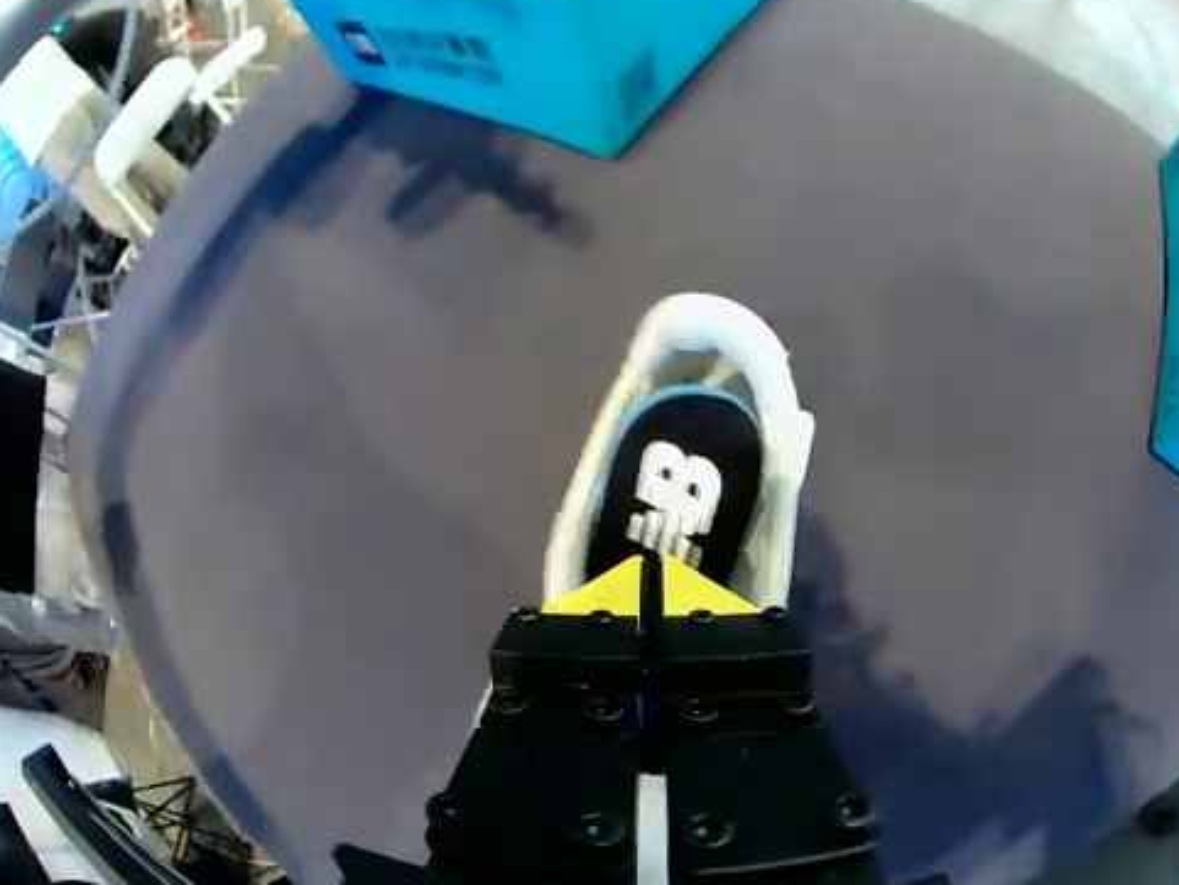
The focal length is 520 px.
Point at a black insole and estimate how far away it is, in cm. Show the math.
Pixel: (682, 484)
Edge pixels: (607, 472), (754, 512)
Apparent span = √((754 - 607)² + (512 - 472)²) = 152 px
True span ≈ 5.0 cm
Depth = focal length × true span / apparent span = 520 × 5.0 / 152 = 17.1 cm
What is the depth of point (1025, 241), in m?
0.269
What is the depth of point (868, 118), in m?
0.312
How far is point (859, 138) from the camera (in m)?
0.307
